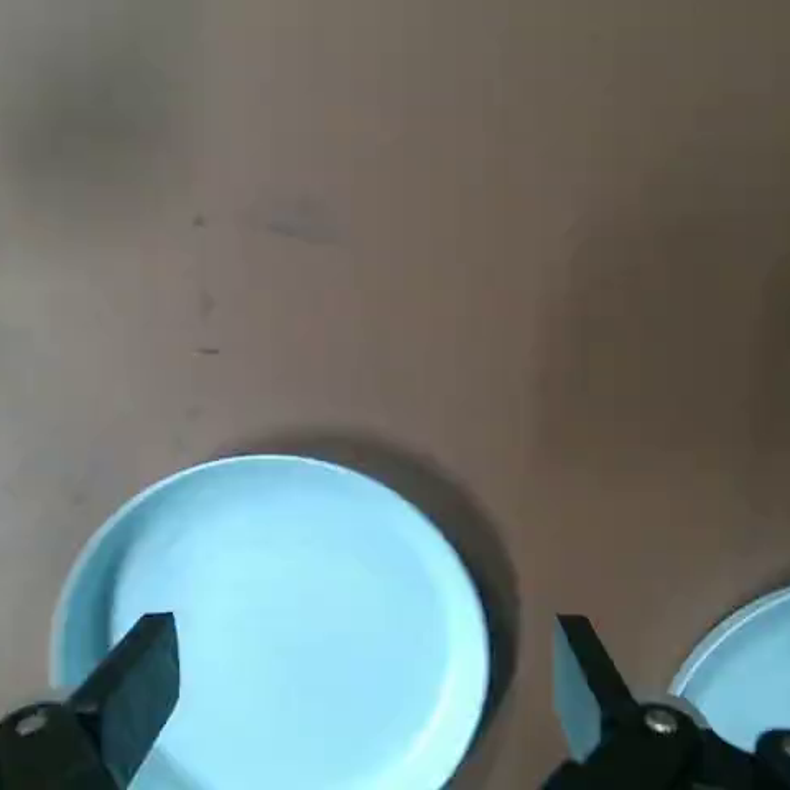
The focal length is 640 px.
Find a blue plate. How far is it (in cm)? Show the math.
Position in the image: (331, 626)
Opposite edges: (53, 622), (484, 622)
Size in the image = 484 - 53 = 431 px
Actual size ≈ 18.6 cm
Distance from the camera = focal length × actual size / size in the image = 640 × 18.6 / 431 = 27.6 cm
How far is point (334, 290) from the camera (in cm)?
27.8
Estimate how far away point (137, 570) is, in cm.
28.4
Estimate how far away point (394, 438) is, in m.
0.285
